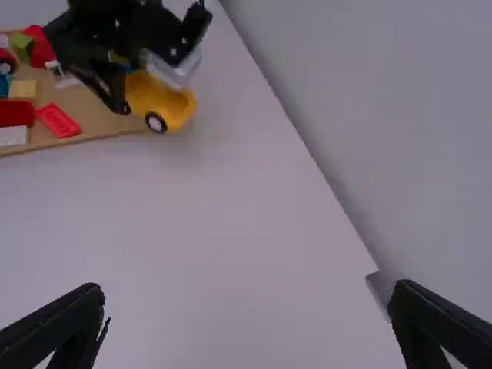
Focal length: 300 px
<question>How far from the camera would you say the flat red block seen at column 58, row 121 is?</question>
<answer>Seen from the camera, the flat red block seen at column 58, row 121 lies at a depth of 43.2 centimeters.</answer>
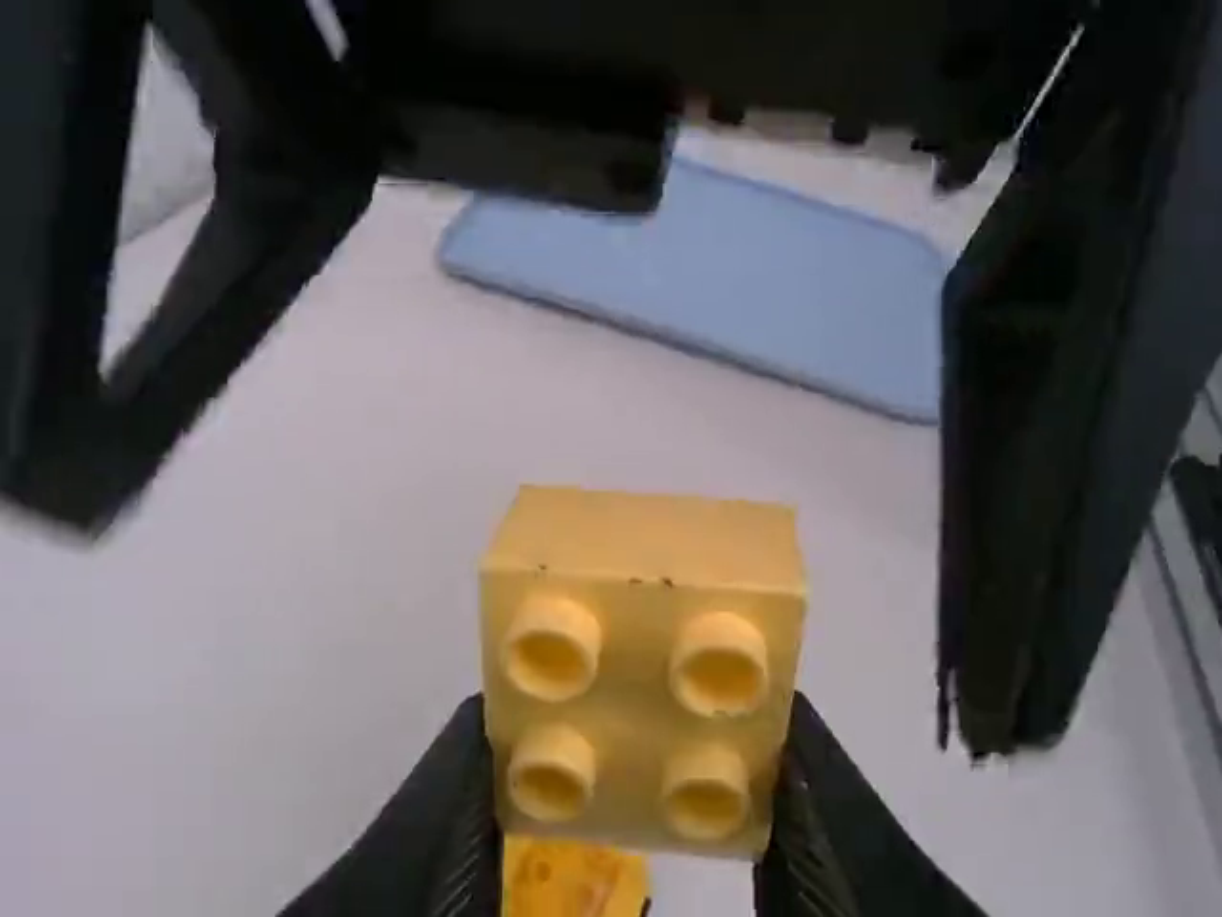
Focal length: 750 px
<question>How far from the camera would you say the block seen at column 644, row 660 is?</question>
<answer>Seen from the camera, the block seen at column 644, row 660 lies at a depth of 7.7 centimeters.</answer>
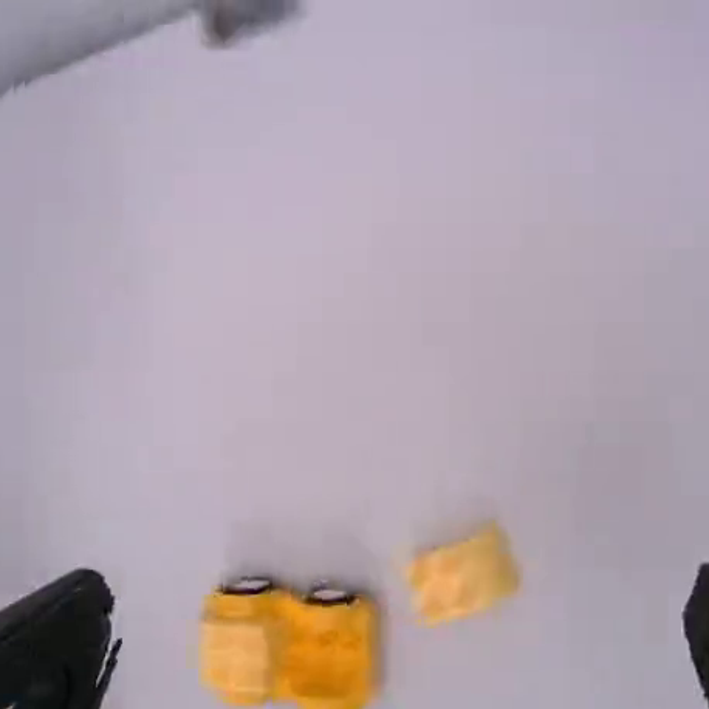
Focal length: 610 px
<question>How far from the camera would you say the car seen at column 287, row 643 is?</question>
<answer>Seen from the camera, the car seen at column 287, row 643 lies at a depth of 30.3 centimeters.</answer>
